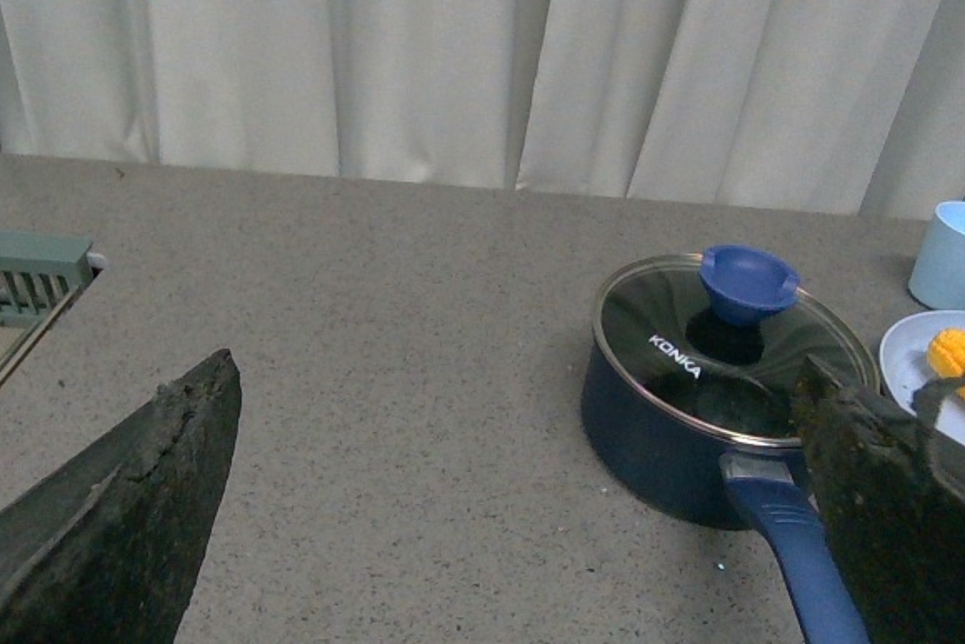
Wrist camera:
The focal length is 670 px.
the pot seen at <669, 427> side-to-side offset from the fingertips (cm; positive means right)	11
the pot seen at <669, 427> along-axis offset from the fingertips (cm)	19
